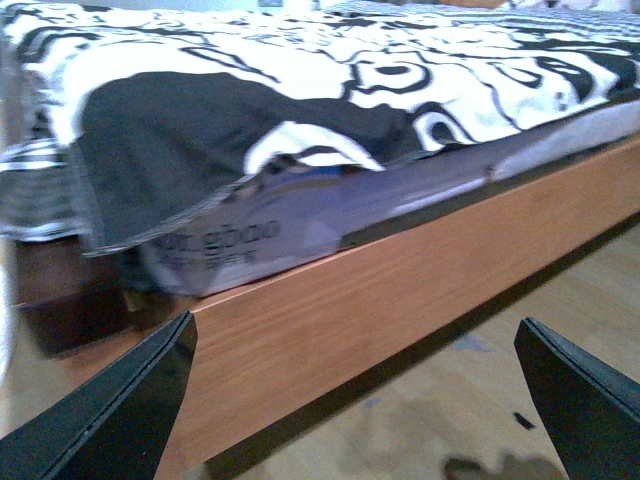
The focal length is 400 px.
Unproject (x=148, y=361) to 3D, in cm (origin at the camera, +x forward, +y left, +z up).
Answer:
(7.8, 3.4, -2.3)

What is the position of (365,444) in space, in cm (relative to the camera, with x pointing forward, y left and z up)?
(59.7, -6.9, -29.9)

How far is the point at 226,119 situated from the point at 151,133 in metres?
0.040

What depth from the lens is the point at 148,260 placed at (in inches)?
10.45

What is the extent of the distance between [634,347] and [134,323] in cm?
90.9

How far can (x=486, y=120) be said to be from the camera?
375 millimetres

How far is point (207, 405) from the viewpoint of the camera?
0.965 feet

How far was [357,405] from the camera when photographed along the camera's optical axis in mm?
653

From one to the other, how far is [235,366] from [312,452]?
14.40 inches

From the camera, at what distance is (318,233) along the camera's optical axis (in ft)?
0.993

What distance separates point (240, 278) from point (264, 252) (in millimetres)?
25

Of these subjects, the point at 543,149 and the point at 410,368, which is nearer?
the point at 543,149

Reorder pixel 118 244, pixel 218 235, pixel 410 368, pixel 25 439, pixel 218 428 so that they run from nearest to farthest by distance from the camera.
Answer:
pixel 25 439
pixel 118 244
pixel 218 235
pixel 218 428
pixel 410 368

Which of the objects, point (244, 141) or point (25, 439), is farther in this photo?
point (244, 141)

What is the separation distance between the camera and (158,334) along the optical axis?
3.42 inches

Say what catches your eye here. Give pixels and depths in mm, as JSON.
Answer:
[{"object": "bluish printed bag", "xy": [229, 246], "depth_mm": 260}]

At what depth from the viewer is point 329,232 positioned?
1.008ft

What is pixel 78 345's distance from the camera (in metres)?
0.243
